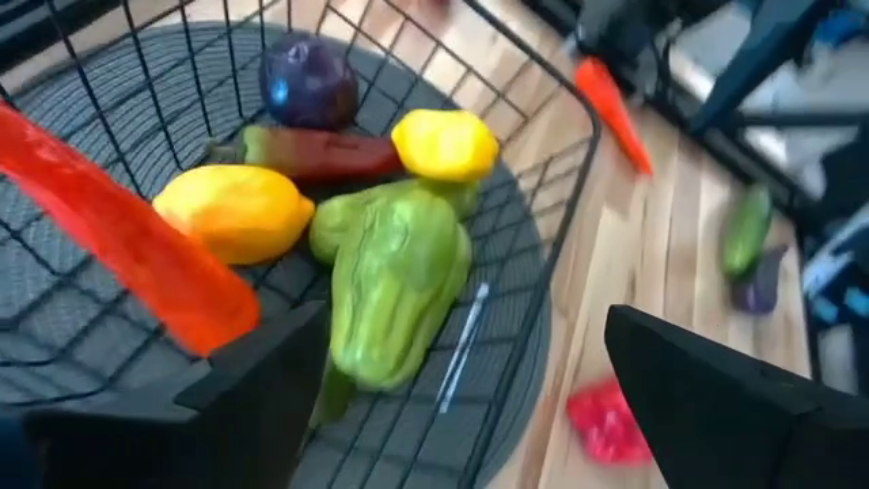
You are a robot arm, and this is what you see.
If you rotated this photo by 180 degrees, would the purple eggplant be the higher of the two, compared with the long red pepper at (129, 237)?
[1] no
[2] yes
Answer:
1
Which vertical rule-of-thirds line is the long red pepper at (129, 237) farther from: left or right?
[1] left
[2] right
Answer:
2
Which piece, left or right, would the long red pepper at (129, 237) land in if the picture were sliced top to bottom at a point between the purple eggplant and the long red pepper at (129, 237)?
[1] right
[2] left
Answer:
2
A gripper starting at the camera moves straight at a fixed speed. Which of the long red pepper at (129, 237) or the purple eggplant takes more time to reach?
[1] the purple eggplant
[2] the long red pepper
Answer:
1
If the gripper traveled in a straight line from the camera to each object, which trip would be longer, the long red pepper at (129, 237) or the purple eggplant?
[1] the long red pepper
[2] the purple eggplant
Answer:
2
